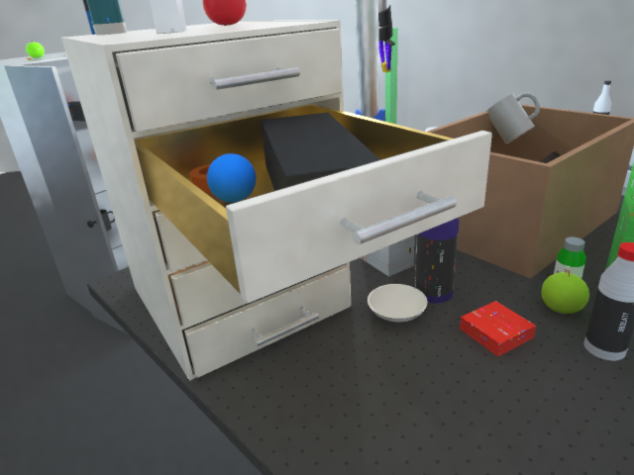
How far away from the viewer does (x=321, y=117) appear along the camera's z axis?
0.621 m

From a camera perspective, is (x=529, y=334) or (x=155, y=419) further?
(x=155, y=419)

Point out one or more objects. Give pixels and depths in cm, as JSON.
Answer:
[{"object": "box", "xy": [497, 328], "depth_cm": 71.4}, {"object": "mug", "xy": [512, 117], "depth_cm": 109.4}, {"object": "bottle", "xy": [437, 261], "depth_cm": 78.4}, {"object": "bowl", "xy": [397, 302], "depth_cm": 82.6}]

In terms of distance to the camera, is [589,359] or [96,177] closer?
[589,359]

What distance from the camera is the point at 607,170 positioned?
960 mm

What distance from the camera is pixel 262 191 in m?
0.578

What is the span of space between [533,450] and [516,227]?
0.425m

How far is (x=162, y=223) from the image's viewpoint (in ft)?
1.870

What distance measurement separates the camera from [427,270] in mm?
799

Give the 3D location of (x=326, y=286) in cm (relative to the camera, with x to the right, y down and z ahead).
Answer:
(1.6, 8.1, 76.5)

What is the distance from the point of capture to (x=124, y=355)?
75.63 inches

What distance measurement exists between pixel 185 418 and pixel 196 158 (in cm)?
125.4

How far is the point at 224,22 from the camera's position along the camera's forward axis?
70.1cm

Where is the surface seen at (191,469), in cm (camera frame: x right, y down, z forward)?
(-38.6, 71.6, 142.9)

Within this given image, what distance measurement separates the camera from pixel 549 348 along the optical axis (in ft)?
2.306

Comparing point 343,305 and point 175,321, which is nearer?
point 175,321

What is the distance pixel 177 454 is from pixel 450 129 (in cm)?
127.4

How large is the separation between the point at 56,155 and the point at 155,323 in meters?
1.215
